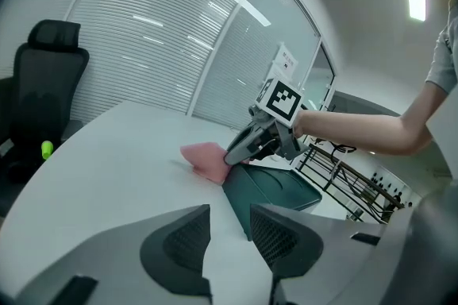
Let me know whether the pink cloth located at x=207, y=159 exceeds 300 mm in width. No.
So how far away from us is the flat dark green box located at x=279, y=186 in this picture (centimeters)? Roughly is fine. 25 cm.
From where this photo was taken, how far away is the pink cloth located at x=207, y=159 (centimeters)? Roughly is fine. 26 cm.
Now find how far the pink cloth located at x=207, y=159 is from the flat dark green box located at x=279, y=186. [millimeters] 174 mm.
